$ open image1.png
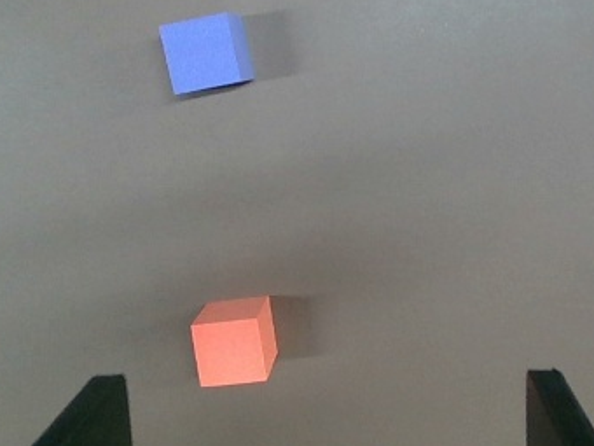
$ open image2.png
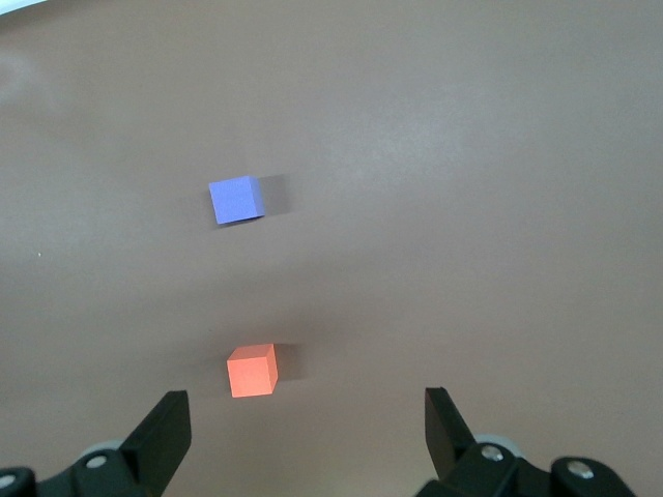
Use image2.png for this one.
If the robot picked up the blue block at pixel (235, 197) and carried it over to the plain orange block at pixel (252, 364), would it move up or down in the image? down
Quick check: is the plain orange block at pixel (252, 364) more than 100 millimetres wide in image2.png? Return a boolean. false
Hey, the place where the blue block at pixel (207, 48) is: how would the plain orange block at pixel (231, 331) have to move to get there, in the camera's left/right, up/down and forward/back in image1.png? 14 millimetres to the left; 251 millimetres up; 32 millimetres back
